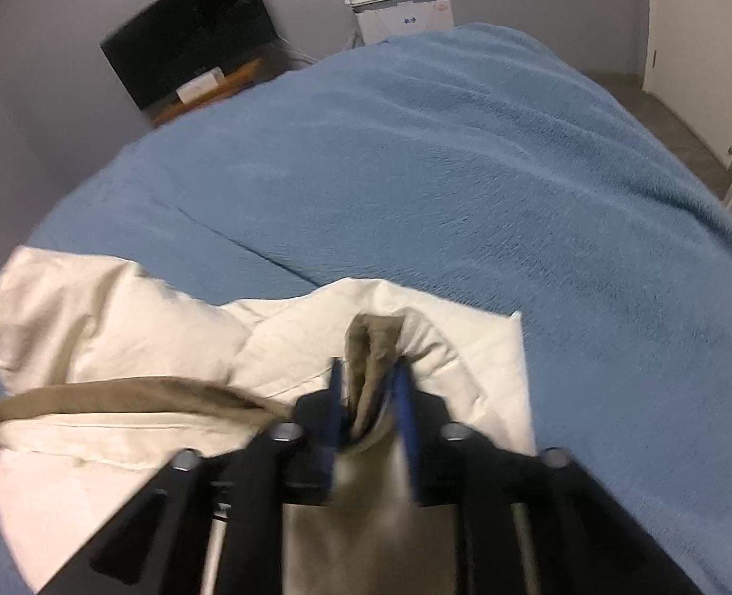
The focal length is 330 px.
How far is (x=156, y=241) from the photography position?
351 millimetres

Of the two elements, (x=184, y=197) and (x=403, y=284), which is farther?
(x=184, y=197)

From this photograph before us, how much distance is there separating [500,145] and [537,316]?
0.538ft

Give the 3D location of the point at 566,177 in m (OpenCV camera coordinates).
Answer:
(0.162, -0.096, 0.217)

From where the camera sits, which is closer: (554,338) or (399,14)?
(554,338)

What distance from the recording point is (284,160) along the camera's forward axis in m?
0.353

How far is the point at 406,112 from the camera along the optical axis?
332 mm

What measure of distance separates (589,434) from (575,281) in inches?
3.90

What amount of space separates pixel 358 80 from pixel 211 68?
1.043 m

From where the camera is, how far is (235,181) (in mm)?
362

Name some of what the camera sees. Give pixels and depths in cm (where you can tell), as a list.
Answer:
- white door [695,19]
- white cabinet [405,14]: 88.0 cm
- garment [121,314]: 16.8 cm
- dark screen [196,35]: 85.8 cm
- bed cover [534,180]: 22.8 cm
- tan hem [373,357]

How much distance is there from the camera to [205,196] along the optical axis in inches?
14.41

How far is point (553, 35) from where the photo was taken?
3.365 feet

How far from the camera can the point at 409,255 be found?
0.791 ft

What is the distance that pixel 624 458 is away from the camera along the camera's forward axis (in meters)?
0.132

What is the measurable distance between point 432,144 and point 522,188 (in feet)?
0.339

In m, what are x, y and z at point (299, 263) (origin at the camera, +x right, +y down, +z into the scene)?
(-0.056, -0.028, 0.273)

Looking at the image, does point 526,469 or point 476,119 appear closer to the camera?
point 526,469
